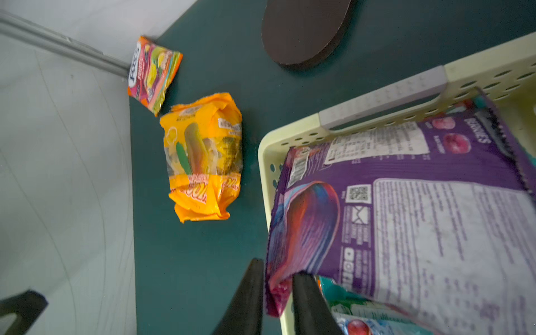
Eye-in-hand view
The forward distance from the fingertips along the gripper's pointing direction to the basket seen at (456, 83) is 0.061 m.
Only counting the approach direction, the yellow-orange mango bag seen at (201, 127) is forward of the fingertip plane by 0.194 m.
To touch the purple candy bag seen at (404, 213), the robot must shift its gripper 0.066 m to the right, 0.024 m up and 0.013 m forward.
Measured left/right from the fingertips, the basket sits 0.110 m to the right.
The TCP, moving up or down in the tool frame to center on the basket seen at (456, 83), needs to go 0.078 m up.
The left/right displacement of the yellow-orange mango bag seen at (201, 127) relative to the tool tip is 0.104 m to the left.
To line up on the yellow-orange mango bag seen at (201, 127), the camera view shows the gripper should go up.
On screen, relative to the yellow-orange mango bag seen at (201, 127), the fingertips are lower.
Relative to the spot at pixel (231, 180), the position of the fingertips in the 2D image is lower.
